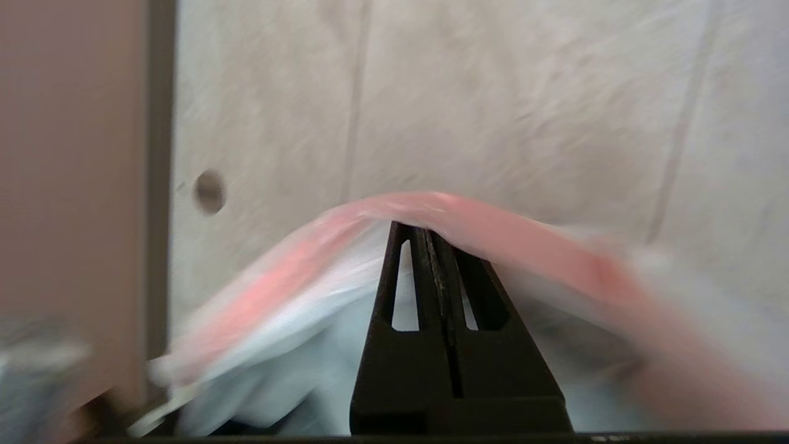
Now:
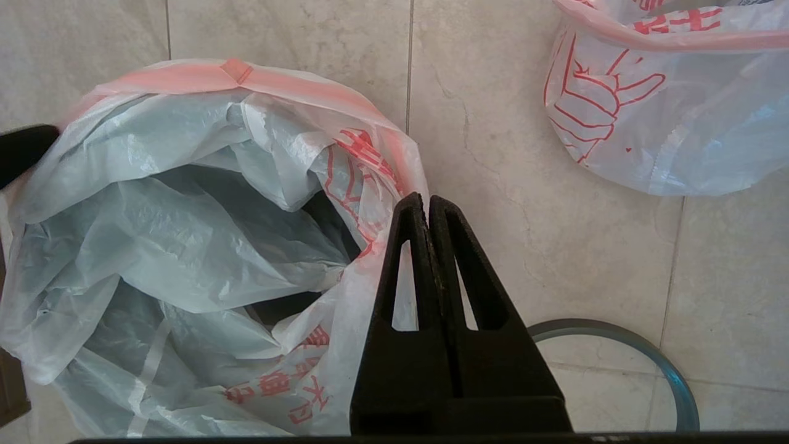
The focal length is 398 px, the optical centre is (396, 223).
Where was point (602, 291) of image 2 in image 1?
out of view
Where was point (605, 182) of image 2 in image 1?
out of view
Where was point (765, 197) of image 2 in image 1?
out of view
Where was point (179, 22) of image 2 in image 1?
[377, 36]
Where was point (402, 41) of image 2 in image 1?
[684, 80]
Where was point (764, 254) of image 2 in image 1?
out of view
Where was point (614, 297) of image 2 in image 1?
out of view
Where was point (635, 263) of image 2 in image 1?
out of view
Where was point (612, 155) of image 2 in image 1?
out of view
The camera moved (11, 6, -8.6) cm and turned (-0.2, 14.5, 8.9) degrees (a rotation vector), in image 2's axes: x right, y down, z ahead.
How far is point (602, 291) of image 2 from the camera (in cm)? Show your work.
In image 1: out of view, so can't triangulate
Depth ≈ 44.0 cm
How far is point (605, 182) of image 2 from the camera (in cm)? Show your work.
In image 1: out of view, so can't triangulate
Depth ≈ 41.3 cm
